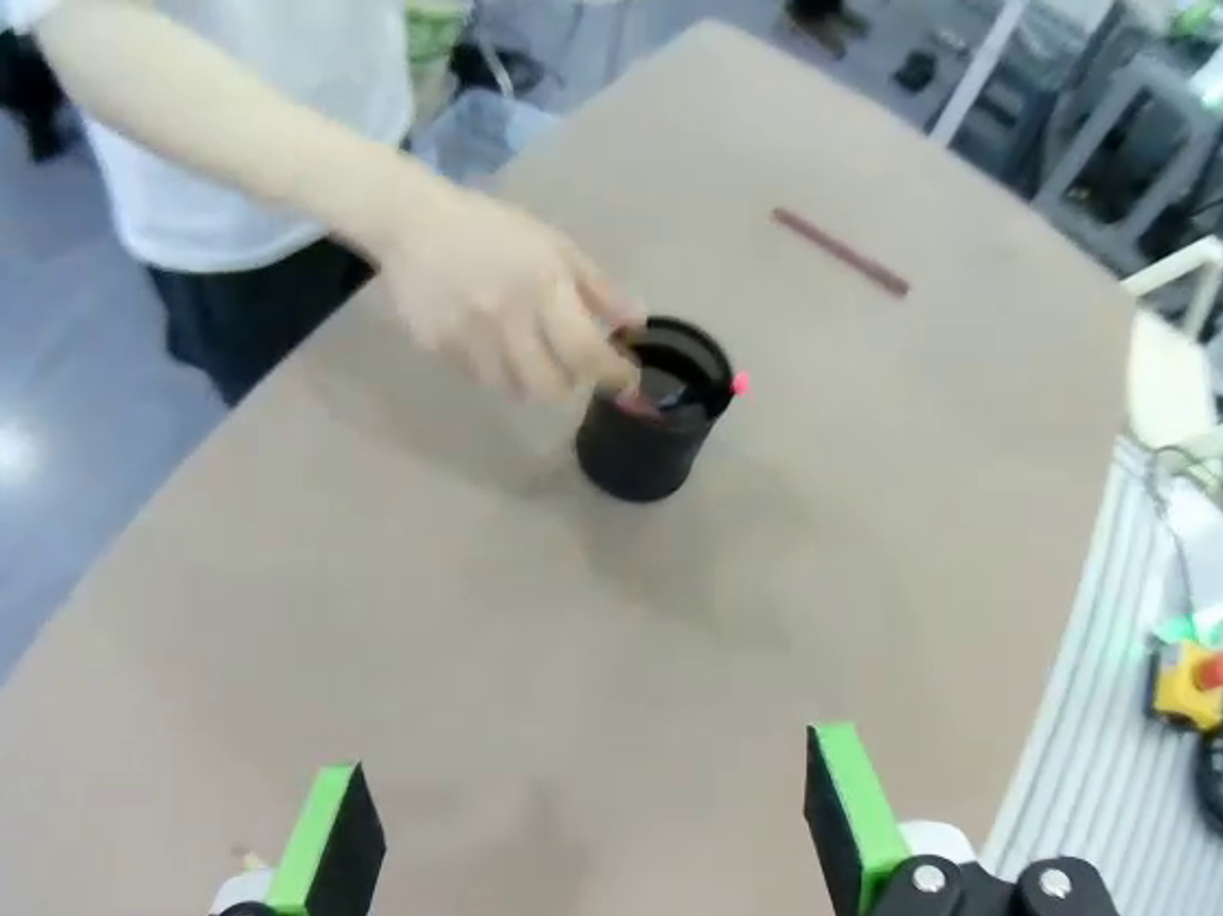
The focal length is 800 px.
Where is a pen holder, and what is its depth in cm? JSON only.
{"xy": [634, 443], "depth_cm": 47.5}
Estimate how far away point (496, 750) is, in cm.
46.5
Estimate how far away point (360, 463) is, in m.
0.522
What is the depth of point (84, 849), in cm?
40.1
